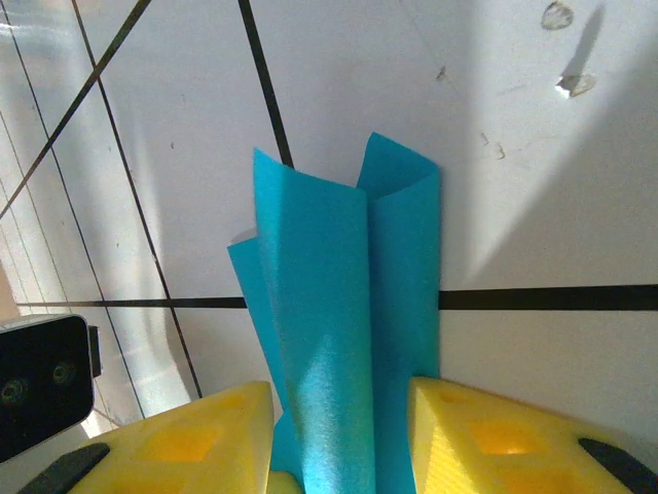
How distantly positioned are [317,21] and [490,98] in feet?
0.14

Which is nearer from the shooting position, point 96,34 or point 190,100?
point 190,100

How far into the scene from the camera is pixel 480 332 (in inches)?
3.04

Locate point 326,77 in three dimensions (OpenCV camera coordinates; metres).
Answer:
(0.000, -0.037, 0.086)

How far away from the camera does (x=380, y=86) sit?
78 millimetres

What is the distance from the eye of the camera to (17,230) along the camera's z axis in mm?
385

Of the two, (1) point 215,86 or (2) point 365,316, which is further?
(1) point 215,86

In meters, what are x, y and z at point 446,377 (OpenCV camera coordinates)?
(0.025, 0.027, 0.086)

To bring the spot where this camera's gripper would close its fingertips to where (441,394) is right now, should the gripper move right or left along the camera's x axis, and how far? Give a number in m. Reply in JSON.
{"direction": "right", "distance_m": 0.020}

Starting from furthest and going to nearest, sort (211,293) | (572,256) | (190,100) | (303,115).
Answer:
1. (211,293)
2. (190,100)
3. (303,115)
4. (572,256)

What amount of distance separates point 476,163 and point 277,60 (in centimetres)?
5.4

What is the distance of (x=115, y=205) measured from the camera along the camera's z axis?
0.19 metres

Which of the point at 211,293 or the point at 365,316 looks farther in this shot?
the point at 211,293

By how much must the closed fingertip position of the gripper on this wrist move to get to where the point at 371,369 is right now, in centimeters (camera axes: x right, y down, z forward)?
(0.7, -0.8, -0.4)

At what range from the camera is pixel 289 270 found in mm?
78

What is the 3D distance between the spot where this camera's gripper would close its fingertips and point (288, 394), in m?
0.01

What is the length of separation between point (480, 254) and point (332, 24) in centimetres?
5.4

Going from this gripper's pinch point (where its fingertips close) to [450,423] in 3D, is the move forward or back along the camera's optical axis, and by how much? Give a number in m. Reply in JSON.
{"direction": "back", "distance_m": 0.025}

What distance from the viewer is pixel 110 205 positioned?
0.20 meters

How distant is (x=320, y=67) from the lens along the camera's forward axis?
8.6 cm

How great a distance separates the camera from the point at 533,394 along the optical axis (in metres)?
0.07

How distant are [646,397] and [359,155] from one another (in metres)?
0.06

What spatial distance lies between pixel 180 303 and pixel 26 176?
0.23 m

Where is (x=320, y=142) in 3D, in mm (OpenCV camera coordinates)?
(-2, -25, 92)

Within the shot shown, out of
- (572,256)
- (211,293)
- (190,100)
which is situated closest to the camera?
(572,256)

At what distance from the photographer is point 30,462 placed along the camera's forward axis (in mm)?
152

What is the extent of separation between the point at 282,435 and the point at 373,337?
60mm
